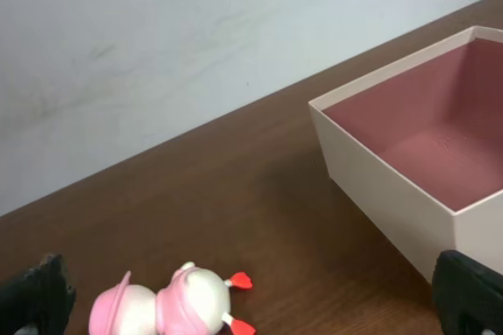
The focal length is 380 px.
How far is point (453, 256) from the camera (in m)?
0.088
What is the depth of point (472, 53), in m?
0.378
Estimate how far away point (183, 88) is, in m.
0.607
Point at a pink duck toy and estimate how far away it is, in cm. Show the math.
Pixel: (182, 314)
Edge pixels: (93, 306), (228, 303)
Apparent size = √((228 - 93)² + (306 - 303)²) = 135 px
Physical size ≈ 10.1 cm
Depth = focal length × physical size / apparent size = 380 × 10.1 / 135 = 28.4 cm
